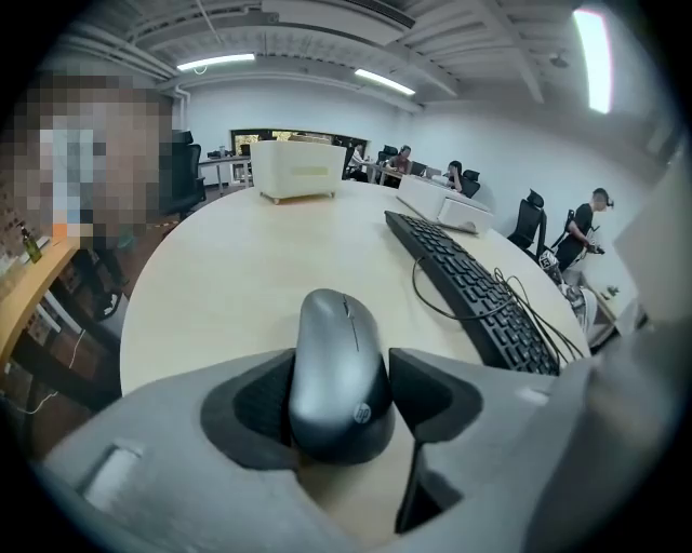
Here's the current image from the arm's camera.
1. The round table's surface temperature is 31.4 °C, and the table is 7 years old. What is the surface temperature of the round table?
31.4 °C
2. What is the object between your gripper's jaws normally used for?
It is used to move a pointer and click on things on a computer screen.
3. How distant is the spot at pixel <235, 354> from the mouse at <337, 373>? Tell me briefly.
About 0.075 metres, straight-line.
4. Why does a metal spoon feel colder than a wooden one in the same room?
Metal conducts heat away from your hand faster than wood does.
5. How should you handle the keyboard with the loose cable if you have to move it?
Gently, without snagging its cable.
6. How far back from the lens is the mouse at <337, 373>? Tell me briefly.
I'd say 0.071 metres.
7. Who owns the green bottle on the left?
I can't tell from the photo.
